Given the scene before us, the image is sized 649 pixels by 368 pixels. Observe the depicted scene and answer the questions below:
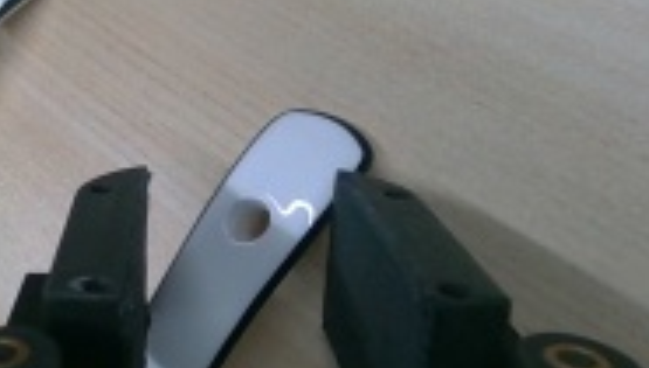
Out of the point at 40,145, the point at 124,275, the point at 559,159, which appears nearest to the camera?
the point at 124,275

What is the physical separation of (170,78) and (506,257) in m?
0.061

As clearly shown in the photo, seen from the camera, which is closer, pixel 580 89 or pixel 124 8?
pixel 580 89

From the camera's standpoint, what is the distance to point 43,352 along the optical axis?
0.064 m

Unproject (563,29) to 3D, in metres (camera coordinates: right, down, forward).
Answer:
(0.032, -0.021, 0.114)

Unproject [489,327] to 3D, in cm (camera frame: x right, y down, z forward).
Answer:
(1.4, 1.2, 7.0)

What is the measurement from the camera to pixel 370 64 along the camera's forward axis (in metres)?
0.120

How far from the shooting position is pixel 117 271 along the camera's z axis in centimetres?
7.2

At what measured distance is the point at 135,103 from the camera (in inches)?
5.12

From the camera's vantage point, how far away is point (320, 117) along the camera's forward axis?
0.119 m

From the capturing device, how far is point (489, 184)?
0.112 m

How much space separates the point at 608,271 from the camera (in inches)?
4.16

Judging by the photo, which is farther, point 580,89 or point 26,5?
point 26,5

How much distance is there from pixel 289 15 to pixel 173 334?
5.5 cm

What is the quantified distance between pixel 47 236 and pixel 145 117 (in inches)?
1.08

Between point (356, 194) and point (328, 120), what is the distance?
1.24 inches

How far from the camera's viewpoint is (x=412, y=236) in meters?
0.080

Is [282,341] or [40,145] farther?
[40,145]

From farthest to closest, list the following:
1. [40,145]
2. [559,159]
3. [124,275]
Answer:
1. [40,145]
2. [559,159]
3. [124,275]

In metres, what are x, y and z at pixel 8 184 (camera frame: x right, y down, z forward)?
(-0.058, 0.000, 0.134)

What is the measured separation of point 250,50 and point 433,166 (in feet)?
0.117

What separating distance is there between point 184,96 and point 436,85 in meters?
0.041

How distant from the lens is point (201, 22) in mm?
130
